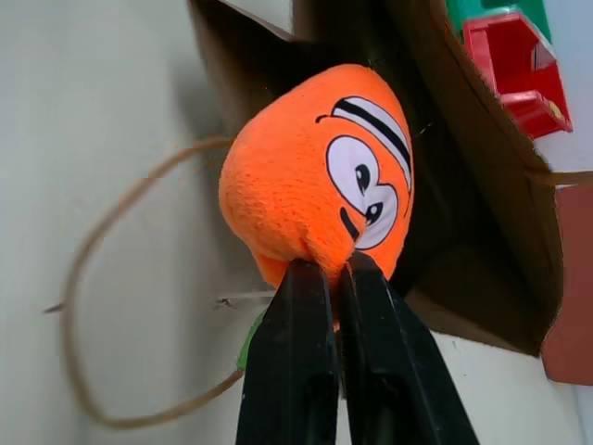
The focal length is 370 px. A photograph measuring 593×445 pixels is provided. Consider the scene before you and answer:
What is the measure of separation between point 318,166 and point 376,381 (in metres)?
0.06

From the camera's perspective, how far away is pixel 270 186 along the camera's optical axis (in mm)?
88

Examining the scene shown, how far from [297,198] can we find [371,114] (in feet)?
0.16

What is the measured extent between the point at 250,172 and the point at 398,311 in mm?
47

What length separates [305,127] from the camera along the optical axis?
101 millimetres

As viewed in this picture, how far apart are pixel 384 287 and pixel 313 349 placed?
0.076 feet

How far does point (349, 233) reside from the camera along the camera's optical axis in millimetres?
93

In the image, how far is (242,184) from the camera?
9.1 centimetres

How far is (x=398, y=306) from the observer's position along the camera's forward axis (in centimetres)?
7.2

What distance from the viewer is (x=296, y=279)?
0.08 m

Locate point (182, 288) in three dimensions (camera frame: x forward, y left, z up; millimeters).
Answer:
(186, 56, -34)

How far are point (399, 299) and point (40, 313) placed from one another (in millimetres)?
146

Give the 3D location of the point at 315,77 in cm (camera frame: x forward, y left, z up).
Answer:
(12.4, -0.8, 4.9)

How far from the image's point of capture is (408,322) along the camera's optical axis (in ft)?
0.23

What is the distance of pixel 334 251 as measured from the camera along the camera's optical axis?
0.09m

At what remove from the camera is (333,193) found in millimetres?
96

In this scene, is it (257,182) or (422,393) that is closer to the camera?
(422,393)

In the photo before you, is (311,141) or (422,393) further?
(311,141)

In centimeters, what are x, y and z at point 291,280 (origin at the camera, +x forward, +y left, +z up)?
(7.7, 0.0, -1.2)
